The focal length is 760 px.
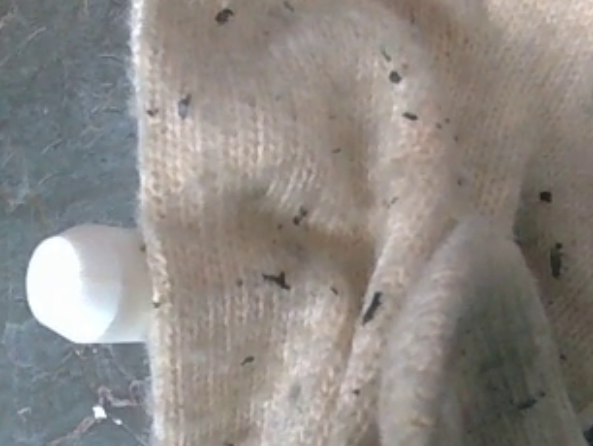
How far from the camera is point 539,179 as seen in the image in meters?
0.10

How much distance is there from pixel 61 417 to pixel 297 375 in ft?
0.45

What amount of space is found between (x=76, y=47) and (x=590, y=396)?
0.16m

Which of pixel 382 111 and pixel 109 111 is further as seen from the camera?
pixel 109 111

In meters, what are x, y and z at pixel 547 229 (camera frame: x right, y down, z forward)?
(0.035, 0.001, 0.102)

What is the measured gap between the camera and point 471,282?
82mm

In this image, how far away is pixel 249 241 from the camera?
88 mm

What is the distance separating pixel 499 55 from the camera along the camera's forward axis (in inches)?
4.19

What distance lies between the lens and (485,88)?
105 millimetres

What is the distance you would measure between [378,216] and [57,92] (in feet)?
0.49

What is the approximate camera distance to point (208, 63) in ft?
0.29

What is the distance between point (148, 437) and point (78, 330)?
0.11 metres

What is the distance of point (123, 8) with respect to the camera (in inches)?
7.86

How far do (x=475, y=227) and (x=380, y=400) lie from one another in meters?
0.02

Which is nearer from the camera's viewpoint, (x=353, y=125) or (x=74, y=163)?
(x=353, y=125)

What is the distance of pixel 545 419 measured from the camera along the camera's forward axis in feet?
0.30

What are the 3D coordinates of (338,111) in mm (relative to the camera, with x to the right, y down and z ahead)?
(5, -13, 92)

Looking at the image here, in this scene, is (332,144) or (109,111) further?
(109,111)

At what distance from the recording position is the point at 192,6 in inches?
3.62

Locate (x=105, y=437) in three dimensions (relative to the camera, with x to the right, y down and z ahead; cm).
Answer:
(-4.8, 5.5, 19.2)

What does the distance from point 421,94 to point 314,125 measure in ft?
0.04
